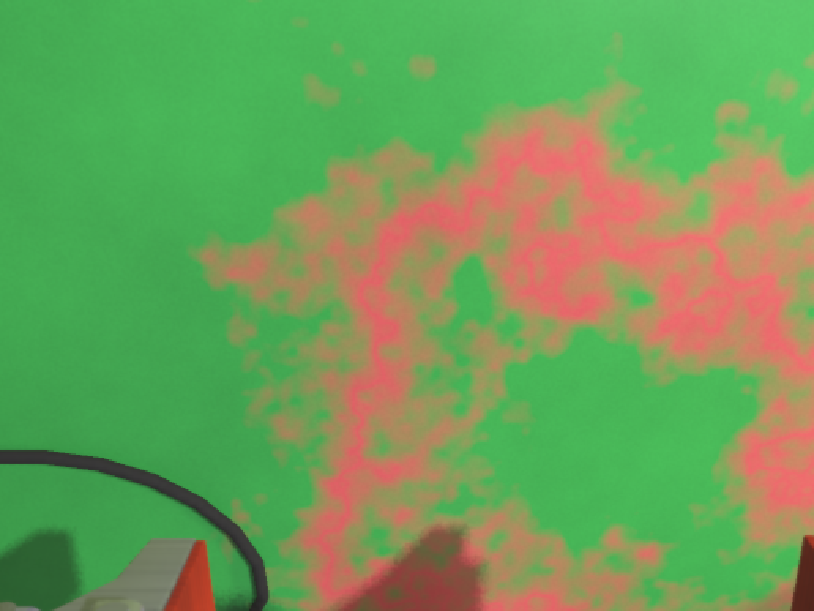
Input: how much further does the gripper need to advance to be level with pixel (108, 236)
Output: Something like 7 centimetres.
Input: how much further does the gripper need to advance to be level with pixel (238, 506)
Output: Something like 8 centimetres.
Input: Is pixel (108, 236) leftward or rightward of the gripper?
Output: Confirmed: left.
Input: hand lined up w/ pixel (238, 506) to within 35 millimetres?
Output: No.
